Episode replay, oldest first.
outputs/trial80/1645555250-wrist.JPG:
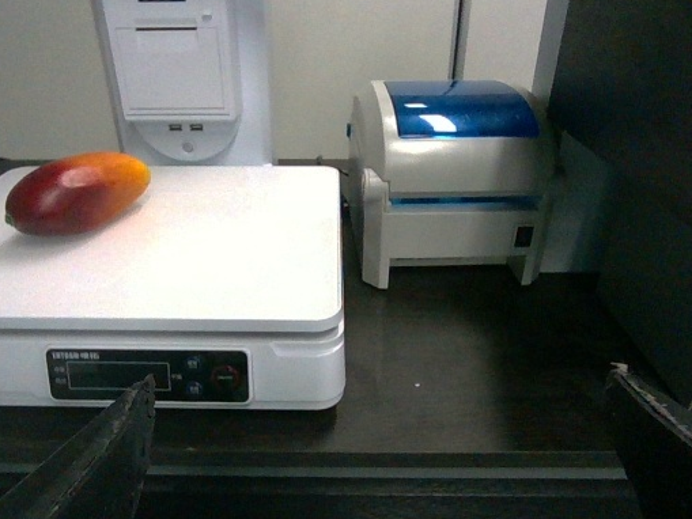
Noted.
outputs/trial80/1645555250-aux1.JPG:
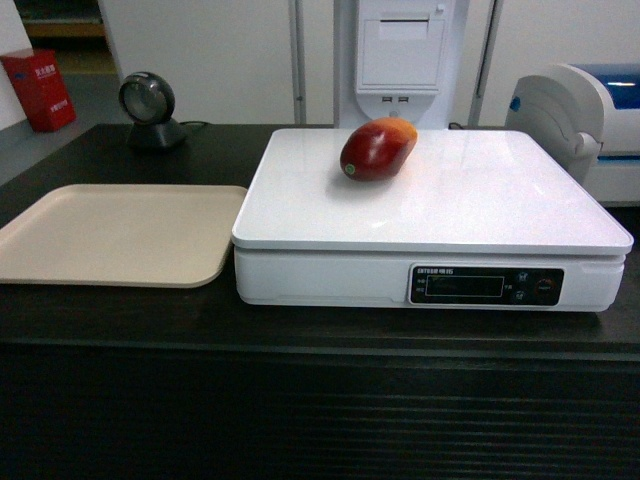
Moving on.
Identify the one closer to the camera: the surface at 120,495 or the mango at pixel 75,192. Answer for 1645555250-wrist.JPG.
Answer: the surface at 120,495
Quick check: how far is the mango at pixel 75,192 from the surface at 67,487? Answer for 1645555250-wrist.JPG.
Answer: About 38.0 centimetres apart.
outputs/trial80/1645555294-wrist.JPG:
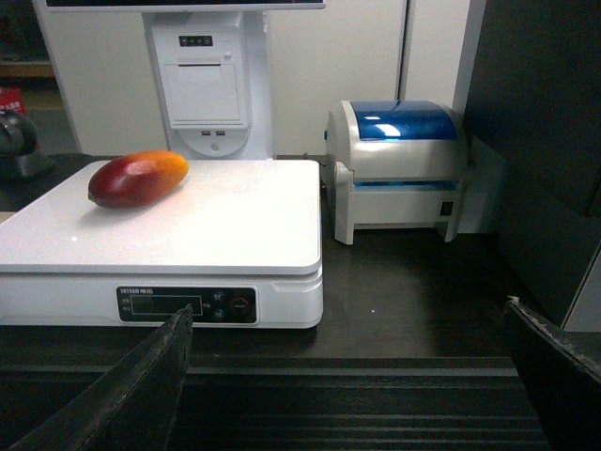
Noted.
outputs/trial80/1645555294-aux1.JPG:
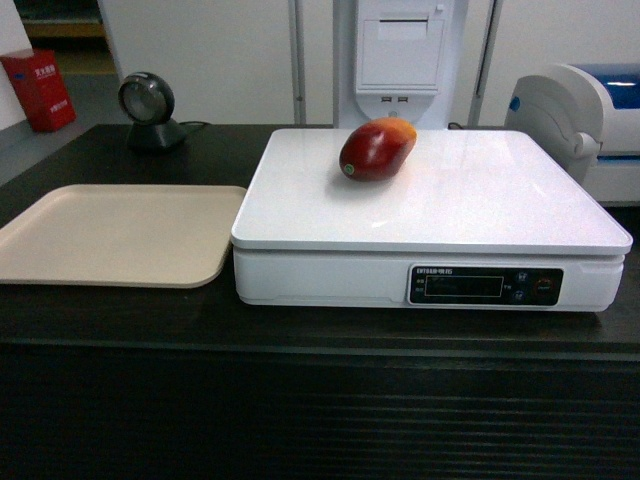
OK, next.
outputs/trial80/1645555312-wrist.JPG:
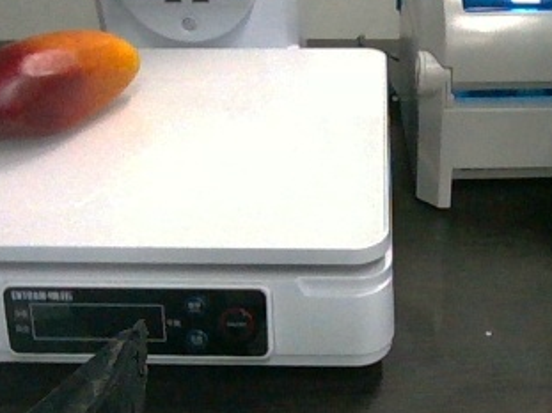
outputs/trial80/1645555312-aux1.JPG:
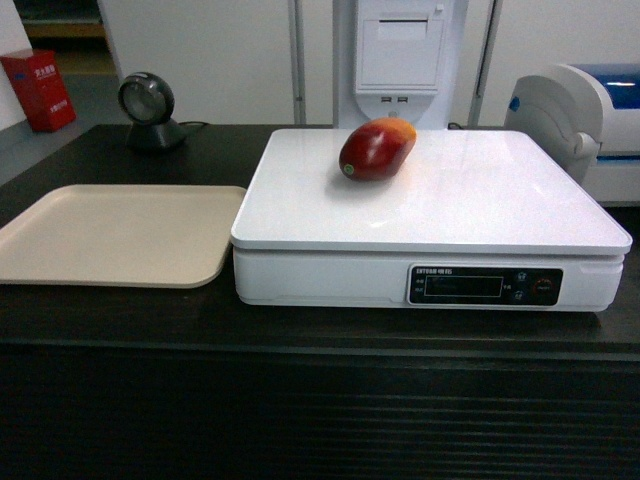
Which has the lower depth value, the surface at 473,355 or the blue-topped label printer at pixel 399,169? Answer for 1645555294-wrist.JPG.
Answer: The surface at 473,355 is closer.
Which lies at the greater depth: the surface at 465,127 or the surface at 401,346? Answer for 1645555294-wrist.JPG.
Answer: Looks like the surface at 465,127.
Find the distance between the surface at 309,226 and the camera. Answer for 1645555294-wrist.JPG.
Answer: It's about 40.9 centimetres away.
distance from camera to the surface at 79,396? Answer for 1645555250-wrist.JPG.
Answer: Estimated at 34.9 centimetres.
